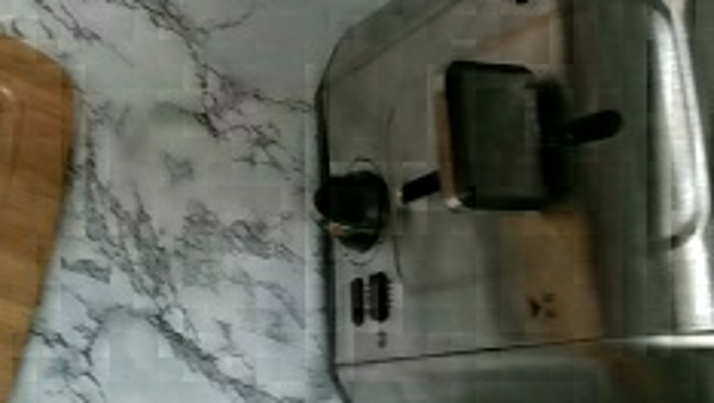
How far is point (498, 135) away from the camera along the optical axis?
0.240 meters

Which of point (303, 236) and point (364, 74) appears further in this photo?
point (303, 236)

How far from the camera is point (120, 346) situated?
33.7 centimetres

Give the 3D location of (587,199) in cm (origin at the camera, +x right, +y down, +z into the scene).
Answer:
(5.8, 0.0, 24.1)

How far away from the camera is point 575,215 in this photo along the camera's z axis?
0.243m

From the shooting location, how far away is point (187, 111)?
1.199 ft

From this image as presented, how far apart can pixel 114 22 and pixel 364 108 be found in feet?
0.347

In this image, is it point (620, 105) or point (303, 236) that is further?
point (303, 236)

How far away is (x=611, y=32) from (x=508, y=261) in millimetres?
67

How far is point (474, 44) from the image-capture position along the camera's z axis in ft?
0.911

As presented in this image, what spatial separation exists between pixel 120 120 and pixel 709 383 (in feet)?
0.734

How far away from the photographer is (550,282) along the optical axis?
0.814ft

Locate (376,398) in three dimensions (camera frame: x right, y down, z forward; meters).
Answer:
(0.007, 0.067, 0.327)

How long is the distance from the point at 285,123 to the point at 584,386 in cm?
18.1

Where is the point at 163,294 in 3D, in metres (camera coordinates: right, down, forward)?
(-0.072, 0.034, 0.348)

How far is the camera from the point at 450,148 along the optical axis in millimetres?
233

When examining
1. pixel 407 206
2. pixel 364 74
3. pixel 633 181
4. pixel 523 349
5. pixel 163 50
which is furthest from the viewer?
pixel 163 50

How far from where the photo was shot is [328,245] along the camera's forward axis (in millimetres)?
383

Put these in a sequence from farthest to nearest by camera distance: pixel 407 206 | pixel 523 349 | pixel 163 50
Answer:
pixel 163 50 → pixel 407 206 → pixel 523 349

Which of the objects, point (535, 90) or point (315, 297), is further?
point (315, 297)

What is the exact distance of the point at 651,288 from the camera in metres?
0.233

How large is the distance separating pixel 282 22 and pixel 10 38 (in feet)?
0.376

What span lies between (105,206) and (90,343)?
0.162ft
